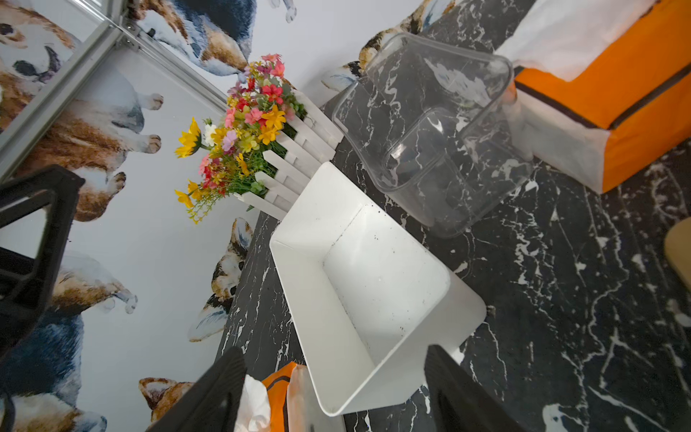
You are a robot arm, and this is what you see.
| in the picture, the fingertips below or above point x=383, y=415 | above |
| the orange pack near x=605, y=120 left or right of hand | right |
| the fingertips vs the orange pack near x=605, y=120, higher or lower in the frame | lower |
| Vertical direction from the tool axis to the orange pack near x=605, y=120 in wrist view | up |
